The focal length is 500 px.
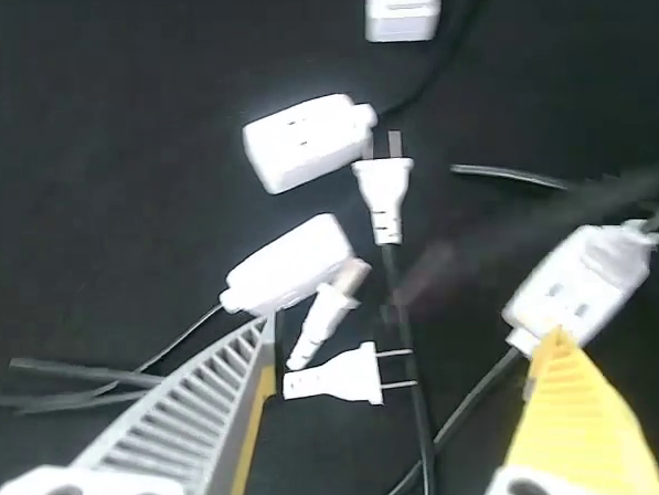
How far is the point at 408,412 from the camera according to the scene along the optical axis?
0.685 ft

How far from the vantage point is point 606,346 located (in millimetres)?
210

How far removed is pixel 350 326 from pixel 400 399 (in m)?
0.04

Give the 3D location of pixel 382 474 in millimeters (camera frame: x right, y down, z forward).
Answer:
(21, 91, 203)

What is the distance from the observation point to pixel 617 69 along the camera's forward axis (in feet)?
0.80

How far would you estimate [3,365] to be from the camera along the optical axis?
0.23m

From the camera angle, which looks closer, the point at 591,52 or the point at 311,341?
the point at 311,341

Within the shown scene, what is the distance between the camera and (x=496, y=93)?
0.24m

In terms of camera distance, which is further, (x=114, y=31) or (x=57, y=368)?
(x=114, y=31)

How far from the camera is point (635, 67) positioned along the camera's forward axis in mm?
243

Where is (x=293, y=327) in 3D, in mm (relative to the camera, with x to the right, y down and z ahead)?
(-16, 35, 221)

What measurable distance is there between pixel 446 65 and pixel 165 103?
14.4 centimetres

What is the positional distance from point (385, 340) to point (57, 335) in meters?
0.15

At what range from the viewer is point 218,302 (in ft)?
0.75

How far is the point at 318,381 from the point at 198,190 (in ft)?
0.36

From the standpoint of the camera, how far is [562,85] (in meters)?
0.24

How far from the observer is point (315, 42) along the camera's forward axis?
0.26 metres

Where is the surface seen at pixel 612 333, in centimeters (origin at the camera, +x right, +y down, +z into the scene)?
(11.5, 3.5, 21.1)

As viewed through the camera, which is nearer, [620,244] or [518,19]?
[620,244]

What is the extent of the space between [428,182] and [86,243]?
0.17 meters

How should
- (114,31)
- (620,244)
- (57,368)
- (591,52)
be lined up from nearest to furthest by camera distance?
(620,244)
(57,368)
(591,52)
(114,31)

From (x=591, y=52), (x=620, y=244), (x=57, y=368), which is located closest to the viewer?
(x=620, y=244)

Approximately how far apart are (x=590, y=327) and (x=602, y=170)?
0.250ft
